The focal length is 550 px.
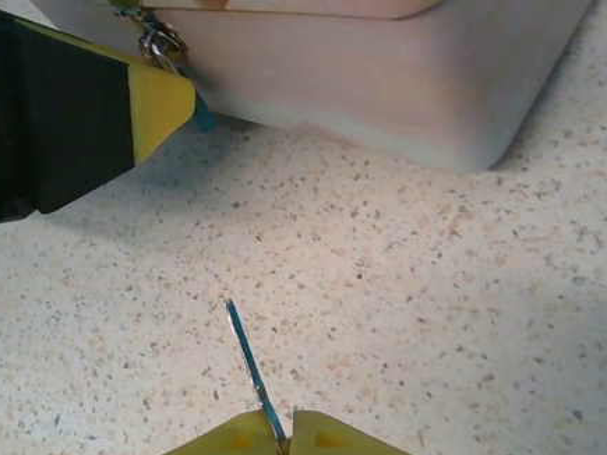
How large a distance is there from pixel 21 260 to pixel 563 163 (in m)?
0.30

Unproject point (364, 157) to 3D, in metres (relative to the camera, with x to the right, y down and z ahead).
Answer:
(0.025, -0.029, 0.230)

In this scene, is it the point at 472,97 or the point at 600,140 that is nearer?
the point at 472,97

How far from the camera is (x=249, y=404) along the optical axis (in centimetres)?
21.0

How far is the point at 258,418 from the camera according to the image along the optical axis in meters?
0.09

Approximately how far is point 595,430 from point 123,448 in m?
0.18

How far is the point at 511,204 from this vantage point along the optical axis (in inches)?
7.52

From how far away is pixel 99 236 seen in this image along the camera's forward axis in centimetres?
30.0

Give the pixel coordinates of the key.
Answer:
(253, 369)

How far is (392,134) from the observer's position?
0.18m

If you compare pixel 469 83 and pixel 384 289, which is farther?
pixel 384 289

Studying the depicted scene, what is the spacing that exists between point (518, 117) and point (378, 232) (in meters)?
0.06

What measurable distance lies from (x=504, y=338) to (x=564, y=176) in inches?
2.29

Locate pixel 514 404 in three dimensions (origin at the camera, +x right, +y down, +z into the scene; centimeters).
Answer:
(6.3, 5.3, 16.5)

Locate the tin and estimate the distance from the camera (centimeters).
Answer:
(415, 53), 13.8 centimeters

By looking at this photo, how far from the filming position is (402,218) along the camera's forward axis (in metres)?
0.21

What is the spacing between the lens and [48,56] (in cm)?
16.3

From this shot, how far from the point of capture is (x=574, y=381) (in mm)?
160
